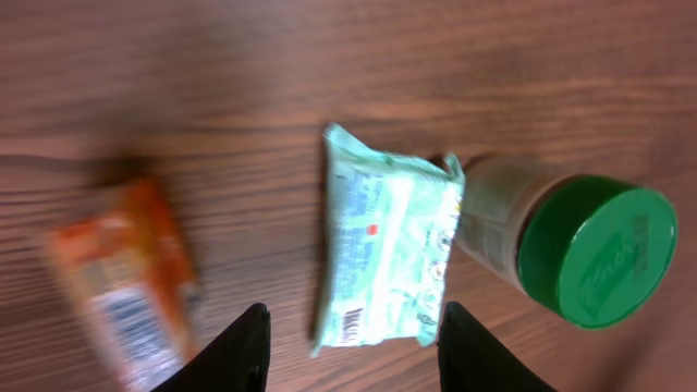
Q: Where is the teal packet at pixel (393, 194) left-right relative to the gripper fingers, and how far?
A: Right: 22 mm.
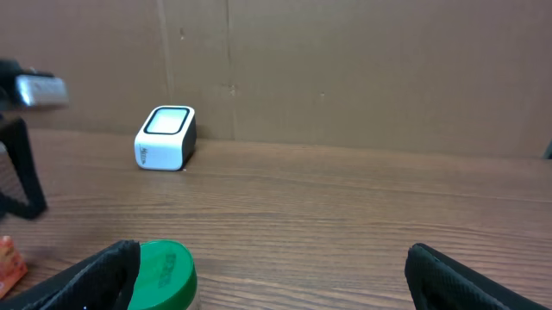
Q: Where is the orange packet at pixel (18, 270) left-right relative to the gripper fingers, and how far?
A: Left: 273 mm.
